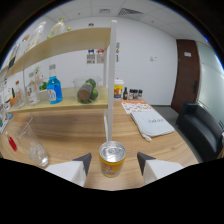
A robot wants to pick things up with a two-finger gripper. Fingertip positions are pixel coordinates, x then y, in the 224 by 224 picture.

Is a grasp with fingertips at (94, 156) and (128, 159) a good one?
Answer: Yes

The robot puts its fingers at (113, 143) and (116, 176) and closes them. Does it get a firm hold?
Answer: Yes

